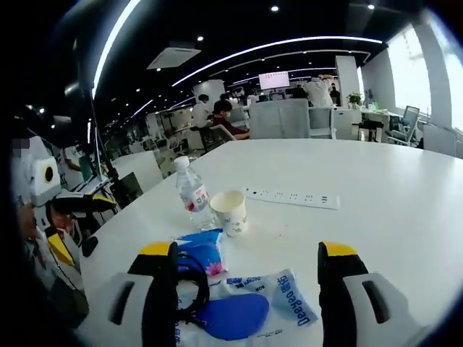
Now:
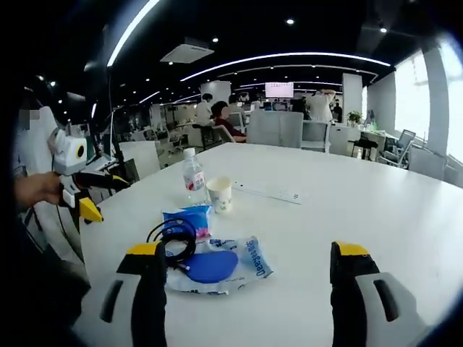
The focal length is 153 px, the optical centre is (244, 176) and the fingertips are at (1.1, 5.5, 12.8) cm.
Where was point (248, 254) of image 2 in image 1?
[282, 296]
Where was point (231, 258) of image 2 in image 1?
[259, 303]
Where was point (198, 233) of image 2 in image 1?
[210, 270]
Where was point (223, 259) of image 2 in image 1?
[249, 305]
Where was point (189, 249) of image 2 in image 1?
[202, 295]
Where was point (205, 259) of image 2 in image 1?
[225, 308]
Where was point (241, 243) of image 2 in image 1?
[271, 282]
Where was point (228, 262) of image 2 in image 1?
[257, 309]
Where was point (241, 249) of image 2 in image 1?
[271, 289]
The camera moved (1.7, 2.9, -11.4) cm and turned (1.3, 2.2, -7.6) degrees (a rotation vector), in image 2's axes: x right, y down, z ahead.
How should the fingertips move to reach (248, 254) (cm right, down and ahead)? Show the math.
In image 1: (282, 296)
Lens distortion: too large to triangulate
Estimated depth ~ 28.2 cm
Right of the camera ~ 0.9 cm
Down from the camera ~ 15.7 cm
From the fingertips = (right, down, depth) - fingertips = (0.9, 15.7, 28.2) - (1.1, 5.5, 12.8) = (-0.2, 10.2, 15.4) cm
Between the fingers? no
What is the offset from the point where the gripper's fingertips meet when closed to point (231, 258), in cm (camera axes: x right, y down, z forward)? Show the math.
In image 1: (259, 303)
Lens distortion: too large to triangulate
Estimated depth ~ 27.7 cm
Right of the camera ~ -2.6 cm
Down from the camera ~ 16.5 cm
From the fingertips = (right, down, depth) - fingertips = (-2.6, 16.5, 27.7) - (1.1, 5.5, 12.8) = (-3.7, 11.0, 14.9) cm
Between the fingers? no
